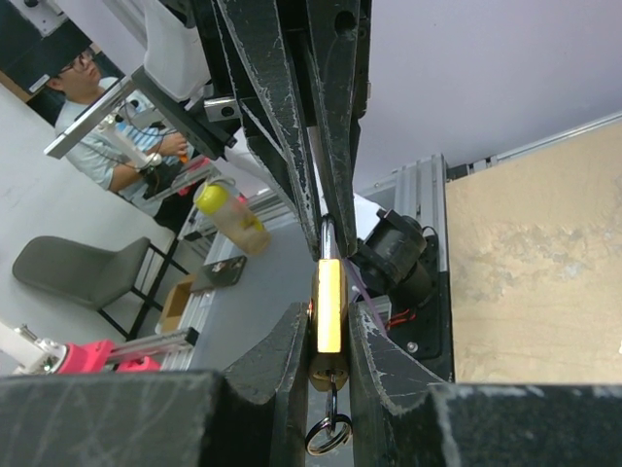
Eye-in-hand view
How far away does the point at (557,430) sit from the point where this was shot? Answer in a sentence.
It's about 0.030 m away.

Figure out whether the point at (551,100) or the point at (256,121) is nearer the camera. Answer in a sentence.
The point at (256,121) is closer to the camera.

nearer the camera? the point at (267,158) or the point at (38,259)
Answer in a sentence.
The point at (267,158) is closer to the camera.

